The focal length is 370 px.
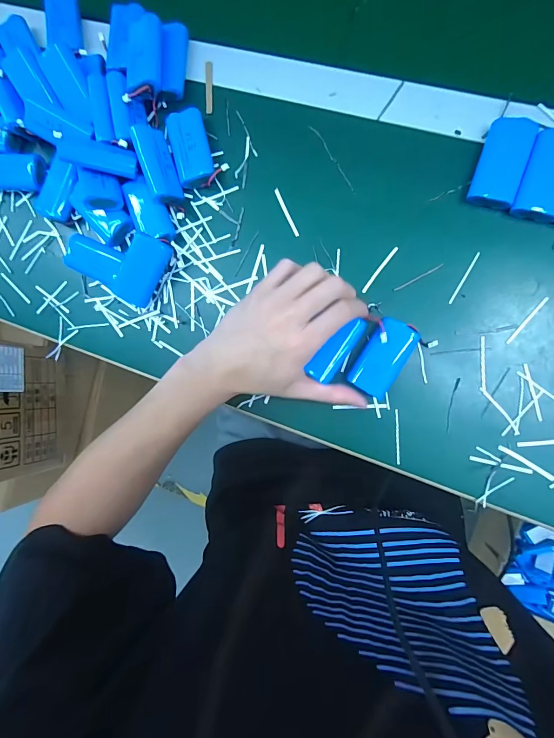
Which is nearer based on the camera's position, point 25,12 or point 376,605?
point 376,605

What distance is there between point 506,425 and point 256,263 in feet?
0.89

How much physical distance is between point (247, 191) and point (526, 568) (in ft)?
3.10

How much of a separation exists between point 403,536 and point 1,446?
1.853 ft

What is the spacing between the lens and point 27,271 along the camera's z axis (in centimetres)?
41.0

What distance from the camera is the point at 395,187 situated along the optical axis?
0.34 m

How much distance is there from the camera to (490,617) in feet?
1.02

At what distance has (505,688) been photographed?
0.827ft

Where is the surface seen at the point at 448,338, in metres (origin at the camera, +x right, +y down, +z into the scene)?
(0.154, -0.028, 0.329)

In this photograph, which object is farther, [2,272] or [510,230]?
[2,272]

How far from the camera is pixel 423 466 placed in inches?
13.17

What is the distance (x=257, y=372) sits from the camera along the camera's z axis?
0.30 meters

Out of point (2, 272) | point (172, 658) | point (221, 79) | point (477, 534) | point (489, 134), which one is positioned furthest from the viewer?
point (477, 534)

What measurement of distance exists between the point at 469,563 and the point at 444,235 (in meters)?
0.31

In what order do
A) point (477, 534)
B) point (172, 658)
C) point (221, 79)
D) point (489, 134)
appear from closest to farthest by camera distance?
1. point (172, 658)
2. point (489, 134)
3. point (221, 79)
4. point (477, 534)

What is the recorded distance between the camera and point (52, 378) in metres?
0.64

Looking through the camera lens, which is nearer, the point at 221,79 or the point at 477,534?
the point at 221,79

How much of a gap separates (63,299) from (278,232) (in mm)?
247

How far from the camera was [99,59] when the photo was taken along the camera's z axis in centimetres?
37.1

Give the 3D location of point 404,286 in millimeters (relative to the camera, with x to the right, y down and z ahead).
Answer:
(117, -76, 335)

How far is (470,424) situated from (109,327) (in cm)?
37.0

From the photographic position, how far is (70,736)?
20.2 cm

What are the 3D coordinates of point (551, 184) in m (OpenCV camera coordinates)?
(0.226, -0.152, 0.300)
